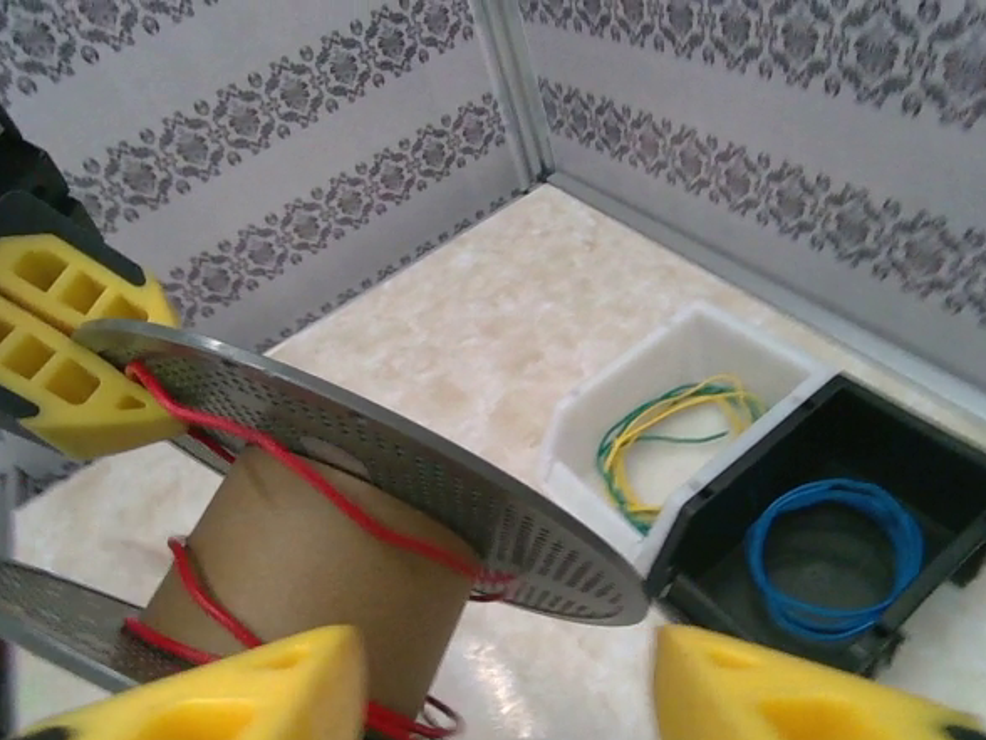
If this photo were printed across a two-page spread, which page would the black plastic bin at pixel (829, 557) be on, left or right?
Right

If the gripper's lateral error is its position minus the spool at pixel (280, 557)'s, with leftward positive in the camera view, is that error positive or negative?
Negative

